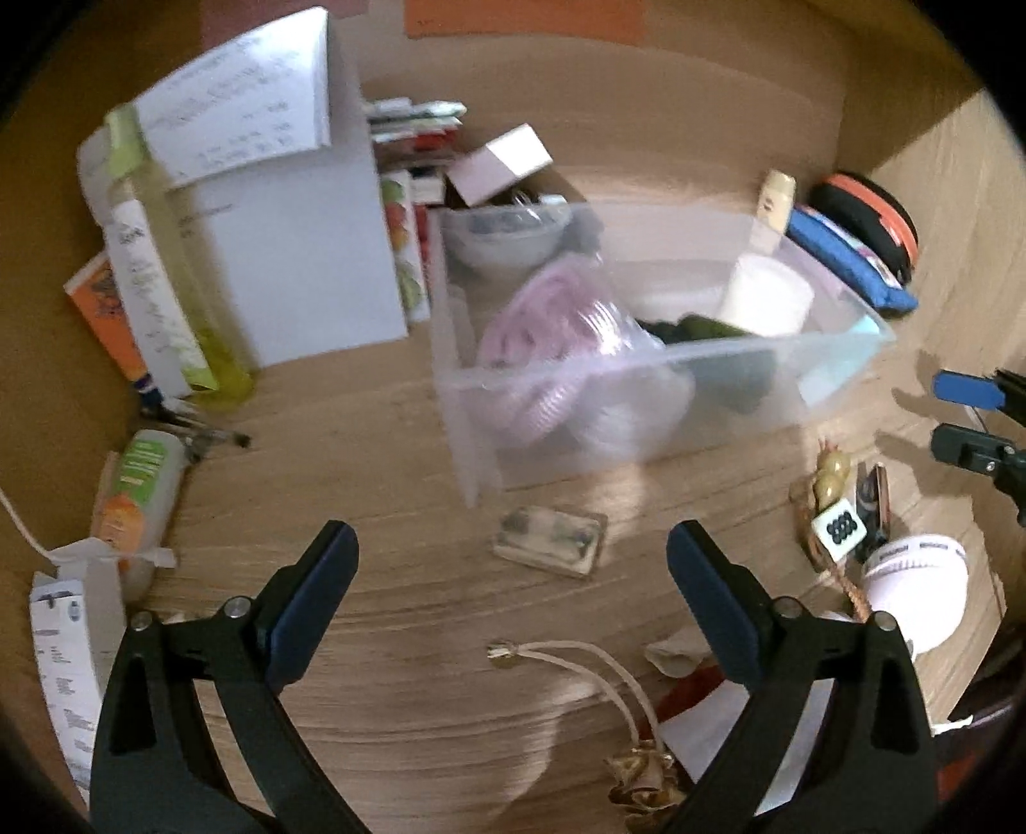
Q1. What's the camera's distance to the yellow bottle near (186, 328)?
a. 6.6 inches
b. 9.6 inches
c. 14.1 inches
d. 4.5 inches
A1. a. 6.6 inches

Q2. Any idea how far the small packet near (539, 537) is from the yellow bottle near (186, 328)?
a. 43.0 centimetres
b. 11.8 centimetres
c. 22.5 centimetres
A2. c. 22.5 centimetres

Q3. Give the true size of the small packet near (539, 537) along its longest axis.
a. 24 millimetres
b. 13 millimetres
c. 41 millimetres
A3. c. 41 millimetres

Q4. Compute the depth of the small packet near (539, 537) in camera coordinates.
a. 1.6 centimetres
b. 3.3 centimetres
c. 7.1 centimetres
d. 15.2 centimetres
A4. d. 15.2 centimetres

